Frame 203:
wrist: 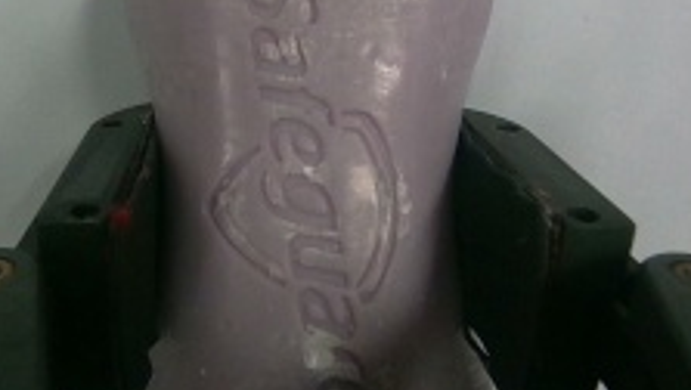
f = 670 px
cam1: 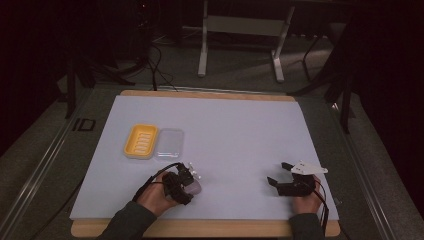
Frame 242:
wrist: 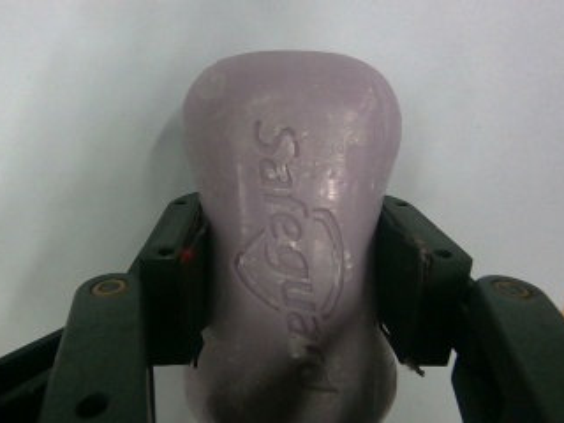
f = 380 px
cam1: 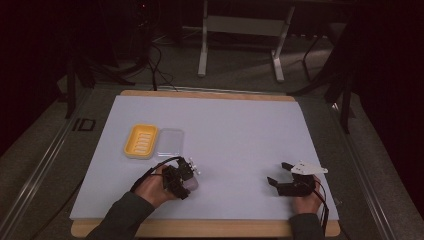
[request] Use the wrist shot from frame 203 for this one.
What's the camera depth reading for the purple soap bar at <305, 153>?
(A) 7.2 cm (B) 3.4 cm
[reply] (A)
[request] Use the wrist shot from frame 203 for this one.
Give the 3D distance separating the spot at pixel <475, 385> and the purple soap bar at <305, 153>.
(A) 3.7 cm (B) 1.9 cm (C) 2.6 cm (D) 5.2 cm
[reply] (A)
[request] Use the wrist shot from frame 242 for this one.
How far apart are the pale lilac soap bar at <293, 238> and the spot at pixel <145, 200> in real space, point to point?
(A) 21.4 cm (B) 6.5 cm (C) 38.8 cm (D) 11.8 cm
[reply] (B)
